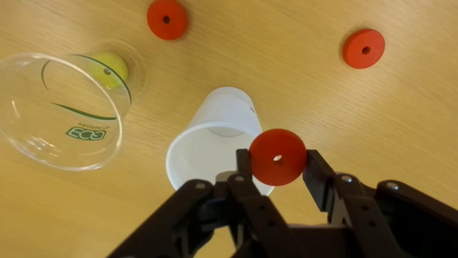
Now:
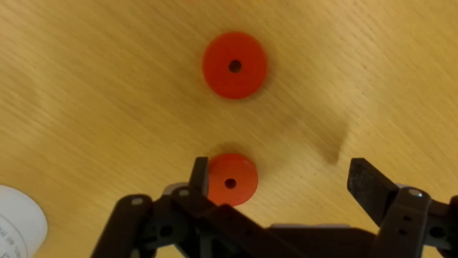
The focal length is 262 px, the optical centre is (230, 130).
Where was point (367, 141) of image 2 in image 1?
out of view
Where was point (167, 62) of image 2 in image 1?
out of view
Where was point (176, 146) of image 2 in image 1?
[324, 34]
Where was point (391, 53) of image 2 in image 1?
out of view
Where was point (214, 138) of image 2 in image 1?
[351, 22]
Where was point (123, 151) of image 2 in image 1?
[288, 46]
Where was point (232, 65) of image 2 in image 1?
out of view
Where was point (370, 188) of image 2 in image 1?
on the gripper
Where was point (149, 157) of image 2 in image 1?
[306, 47]
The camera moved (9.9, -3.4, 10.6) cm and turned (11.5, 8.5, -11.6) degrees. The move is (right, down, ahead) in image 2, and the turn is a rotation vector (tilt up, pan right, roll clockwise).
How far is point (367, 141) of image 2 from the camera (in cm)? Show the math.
Same point in image 1: out of view, so can't triangulate
Depth by eye ≈ 17.2 cm
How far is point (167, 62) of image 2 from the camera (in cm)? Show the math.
Same point in image 1: out of view, so can't triangulate
Depth by eye ≈ 15.5 cm
